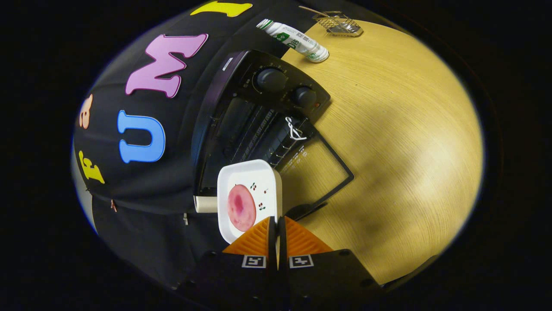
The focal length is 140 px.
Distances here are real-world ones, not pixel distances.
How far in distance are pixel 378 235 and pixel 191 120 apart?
2.484 ft

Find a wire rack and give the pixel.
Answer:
(340,22)

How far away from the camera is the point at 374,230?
164 millimetres

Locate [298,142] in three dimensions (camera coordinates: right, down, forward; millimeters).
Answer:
(33, -38, 244)

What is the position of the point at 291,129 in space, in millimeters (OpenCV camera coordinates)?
(20, -60, 231)

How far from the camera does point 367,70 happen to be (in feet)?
0.570

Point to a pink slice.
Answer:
[240, 207]

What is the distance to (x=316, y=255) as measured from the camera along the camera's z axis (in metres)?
0.066

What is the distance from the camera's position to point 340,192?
22.7 cm

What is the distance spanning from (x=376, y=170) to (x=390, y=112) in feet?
0.361

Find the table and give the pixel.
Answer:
[401, 142]

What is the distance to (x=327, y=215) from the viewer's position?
0.794 ft

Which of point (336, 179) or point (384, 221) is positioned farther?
point (336, 179)

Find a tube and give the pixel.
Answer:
[295, 41]

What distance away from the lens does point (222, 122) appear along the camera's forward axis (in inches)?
6.93

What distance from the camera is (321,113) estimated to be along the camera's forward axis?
0.866ft

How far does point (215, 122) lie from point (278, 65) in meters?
0.120

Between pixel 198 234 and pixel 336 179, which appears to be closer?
pixel 336 179

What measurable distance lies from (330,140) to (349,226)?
0.185 meters

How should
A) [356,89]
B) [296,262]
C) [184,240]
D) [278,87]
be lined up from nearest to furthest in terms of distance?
[296,262] < [278,87] < [356,89] < [184,240]

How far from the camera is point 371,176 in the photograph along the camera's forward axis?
7.32 inches
